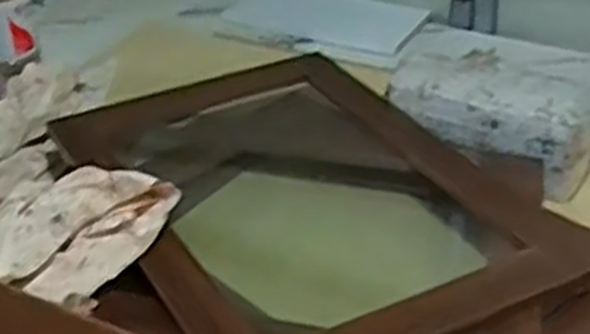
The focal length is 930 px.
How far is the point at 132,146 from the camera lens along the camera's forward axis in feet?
3.249

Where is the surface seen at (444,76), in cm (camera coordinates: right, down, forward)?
(16.3, -9.9, 101.7)

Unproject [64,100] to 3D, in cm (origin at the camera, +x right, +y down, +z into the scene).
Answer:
(-28.2, -8.2, 112.4)

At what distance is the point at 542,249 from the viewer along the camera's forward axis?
0.812m

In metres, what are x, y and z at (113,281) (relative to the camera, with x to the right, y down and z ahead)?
(-0.155, 0.097, 0.788)

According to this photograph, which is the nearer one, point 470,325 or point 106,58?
point 470,325

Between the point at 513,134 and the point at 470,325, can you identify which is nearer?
the point at 470,325

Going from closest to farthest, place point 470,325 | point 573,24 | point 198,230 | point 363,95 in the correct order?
point 470,325, point 198,230, point 363,95, point 573,24

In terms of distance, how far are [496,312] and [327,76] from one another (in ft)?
1.373

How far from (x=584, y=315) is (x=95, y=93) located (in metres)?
0.668

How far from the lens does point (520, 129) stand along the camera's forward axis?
979 mm

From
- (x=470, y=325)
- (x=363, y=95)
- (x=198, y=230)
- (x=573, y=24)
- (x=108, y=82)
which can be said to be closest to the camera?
(x=470, y=325)

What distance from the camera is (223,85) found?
3.520ft

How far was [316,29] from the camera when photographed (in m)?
1.389

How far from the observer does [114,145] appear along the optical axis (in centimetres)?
98.6

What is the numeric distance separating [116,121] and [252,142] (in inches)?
6.06

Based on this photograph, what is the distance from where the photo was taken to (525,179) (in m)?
0.969

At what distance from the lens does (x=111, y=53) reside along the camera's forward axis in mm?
1280

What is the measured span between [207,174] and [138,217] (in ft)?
0.537

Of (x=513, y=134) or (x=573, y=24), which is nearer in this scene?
(x=513, y=134)

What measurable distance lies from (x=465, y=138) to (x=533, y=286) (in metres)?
0.265

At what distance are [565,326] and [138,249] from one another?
36.5cm

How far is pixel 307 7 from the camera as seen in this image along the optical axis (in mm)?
1432
